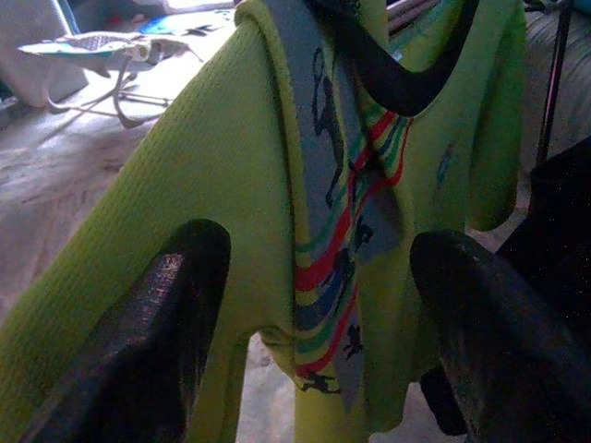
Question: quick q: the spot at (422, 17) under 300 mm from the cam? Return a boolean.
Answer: True

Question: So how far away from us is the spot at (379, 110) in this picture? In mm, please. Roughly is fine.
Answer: 161

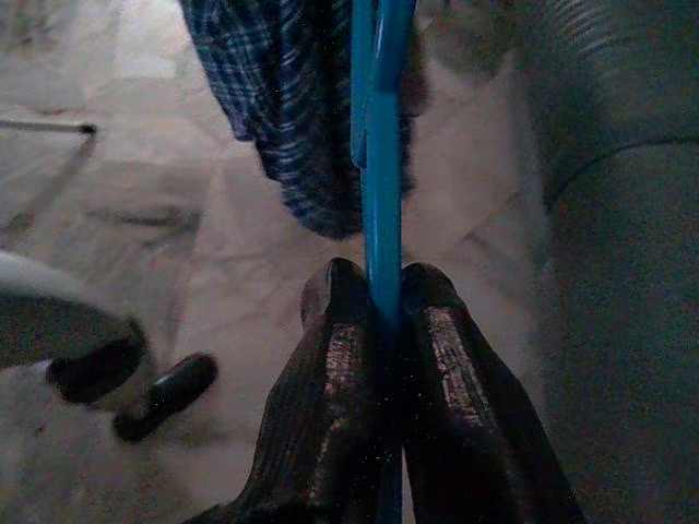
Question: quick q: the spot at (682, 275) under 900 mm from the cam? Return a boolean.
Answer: True

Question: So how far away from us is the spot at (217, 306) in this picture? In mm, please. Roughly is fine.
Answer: 810

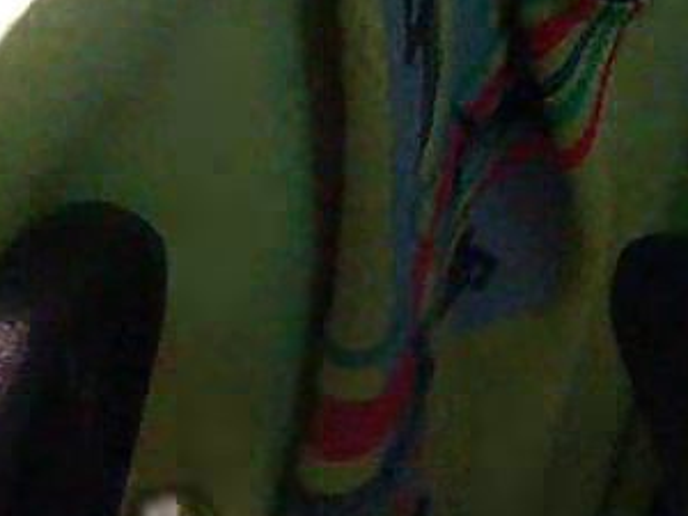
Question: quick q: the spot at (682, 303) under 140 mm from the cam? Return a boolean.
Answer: True

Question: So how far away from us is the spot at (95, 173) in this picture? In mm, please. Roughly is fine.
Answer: 95

